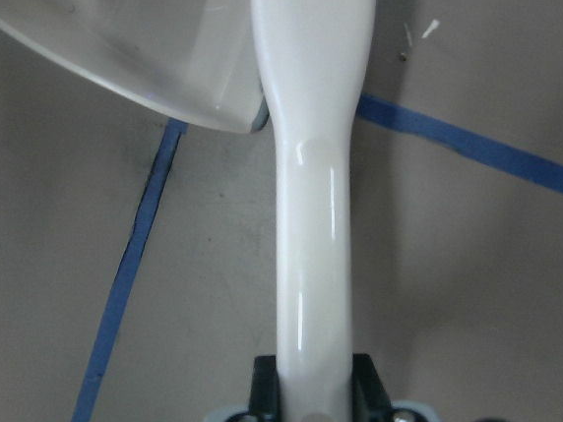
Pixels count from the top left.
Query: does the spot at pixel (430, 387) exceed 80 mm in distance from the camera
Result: Yes
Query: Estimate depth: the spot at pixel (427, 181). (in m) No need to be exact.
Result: 0.19 m
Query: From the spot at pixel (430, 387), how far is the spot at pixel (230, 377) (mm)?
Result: 92 mm
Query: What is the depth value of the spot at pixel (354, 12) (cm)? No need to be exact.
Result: 15 cm
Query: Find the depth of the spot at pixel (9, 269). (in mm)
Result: 240 mm
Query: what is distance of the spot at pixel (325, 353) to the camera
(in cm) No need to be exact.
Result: 14 cm
